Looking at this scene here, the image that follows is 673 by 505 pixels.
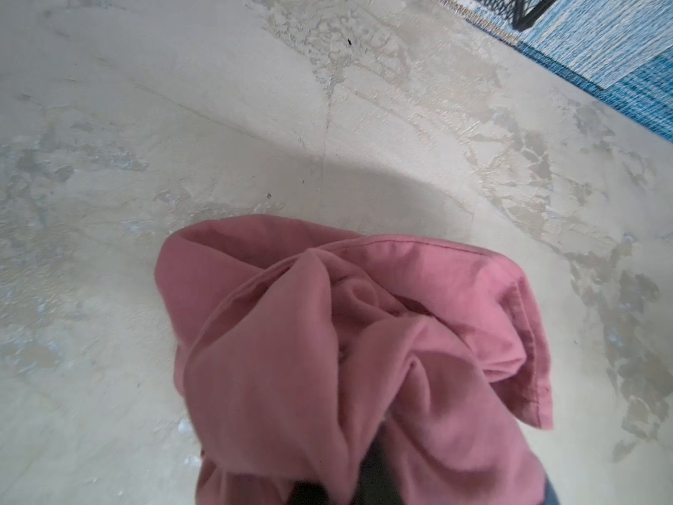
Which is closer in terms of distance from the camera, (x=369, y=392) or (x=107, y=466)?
(x=369, y=392)

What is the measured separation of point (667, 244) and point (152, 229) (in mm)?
497

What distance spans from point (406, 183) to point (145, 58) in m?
0.194

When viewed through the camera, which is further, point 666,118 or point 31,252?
point 666,118

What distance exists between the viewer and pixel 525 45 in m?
0.299

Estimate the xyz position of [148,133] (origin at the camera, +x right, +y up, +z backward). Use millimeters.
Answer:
(-116, 69, -178)

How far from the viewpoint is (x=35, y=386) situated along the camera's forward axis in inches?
5.83

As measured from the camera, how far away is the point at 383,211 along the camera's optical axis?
0.702 ft

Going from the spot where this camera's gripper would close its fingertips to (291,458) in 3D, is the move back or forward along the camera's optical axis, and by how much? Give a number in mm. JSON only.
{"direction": "back", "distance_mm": 26}

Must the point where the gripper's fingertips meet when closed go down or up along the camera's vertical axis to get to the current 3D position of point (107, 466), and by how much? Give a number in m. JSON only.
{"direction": "down", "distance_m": 0.054}

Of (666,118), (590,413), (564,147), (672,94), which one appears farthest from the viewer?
(666,118)

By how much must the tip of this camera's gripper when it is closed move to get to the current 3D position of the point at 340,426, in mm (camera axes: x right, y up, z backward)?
(-1, 9, 25)

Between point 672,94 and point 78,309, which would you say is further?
point 672,94

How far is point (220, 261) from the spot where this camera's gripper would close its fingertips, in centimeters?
8.9

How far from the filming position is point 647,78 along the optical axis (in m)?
0.305

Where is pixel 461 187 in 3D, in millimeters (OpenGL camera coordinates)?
(107, 53, -237)

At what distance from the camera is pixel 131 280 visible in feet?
0.542

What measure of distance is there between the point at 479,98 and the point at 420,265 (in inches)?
8.02

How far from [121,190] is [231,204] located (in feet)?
0.197

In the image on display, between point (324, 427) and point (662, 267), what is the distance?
0.424 m

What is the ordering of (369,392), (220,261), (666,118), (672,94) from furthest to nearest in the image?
(666,118)
(672,94)
(220,261)
(369,392)

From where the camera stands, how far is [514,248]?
0.797ft

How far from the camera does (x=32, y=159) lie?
16.1cm

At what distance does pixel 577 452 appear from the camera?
0.231 m

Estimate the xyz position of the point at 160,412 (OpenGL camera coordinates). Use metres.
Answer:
(-0.095, -0.081, -0.160)

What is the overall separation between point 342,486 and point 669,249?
0.444 metres

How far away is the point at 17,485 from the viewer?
14.2 centimetres
